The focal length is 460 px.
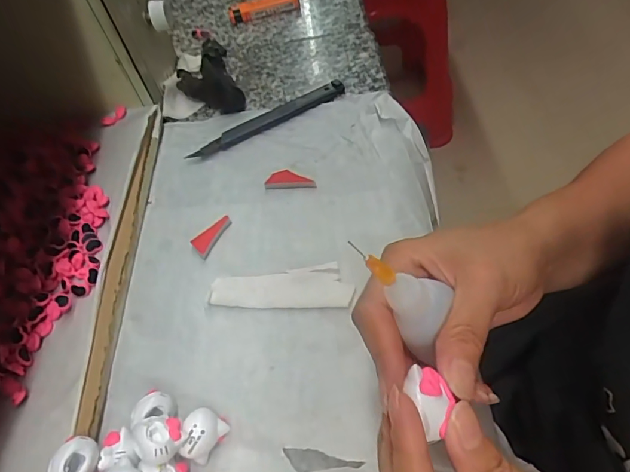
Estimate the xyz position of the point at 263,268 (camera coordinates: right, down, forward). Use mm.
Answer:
(-34, 22, 312)

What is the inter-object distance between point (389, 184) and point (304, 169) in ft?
0.221

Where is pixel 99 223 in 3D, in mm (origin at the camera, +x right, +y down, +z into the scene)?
(-153, -9, 329)

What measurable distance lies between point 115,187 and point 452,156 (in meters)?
1.331

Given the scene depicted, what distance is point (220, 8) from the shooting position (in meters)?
0.545

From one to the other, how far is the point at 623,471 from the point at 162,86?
1.409 feet

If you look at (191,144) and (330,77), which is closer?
(191,144)

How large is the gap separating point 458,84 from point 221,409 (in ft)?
4.716

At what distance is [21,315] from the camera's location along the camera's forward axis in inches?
11.34

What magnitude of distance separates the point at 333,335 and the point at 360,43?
32.1 cm

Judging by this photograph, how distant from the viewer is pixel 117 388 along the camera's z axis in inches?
10.78

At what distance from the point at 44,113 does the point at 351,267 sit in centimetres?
29.2

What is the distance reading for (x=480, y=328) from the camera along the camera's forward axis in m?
0.187

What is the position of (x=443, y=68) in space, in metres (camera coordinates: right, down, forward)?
(0.377, -0.493, 1.362)

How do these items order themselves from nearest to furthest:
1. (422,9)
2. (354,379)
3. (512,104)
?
1. (354,379)
2. (422,9)
3. (512,104)

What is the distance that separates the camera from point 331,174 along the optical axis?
0.358m

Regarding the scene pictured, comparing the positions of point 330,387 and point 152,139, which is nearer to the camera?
point 330,387

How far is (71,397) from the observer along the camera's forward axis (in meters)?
0.260

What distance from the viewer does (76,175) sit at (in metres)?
0.360

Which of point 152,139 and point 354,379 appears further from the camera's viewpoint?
point 152,139

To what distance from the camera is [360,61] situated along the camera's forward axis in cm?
44.7

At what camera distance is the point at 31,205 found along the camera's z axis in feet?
1.101

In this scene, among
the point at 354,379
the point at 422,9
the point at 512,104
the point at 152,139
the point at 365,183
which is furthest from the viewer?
the point at 512,104
